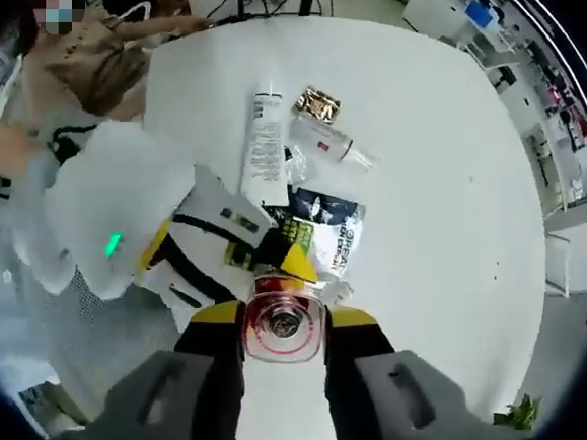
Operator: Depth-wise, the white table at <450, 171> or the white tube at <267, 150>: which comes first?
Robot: white tube
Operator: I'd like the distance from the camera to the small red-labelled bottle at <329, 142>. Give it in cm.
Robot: 26.3
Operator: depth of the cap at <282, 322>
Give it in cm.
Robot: 9.6
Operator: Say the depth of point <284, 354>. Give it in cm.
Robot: 9.4
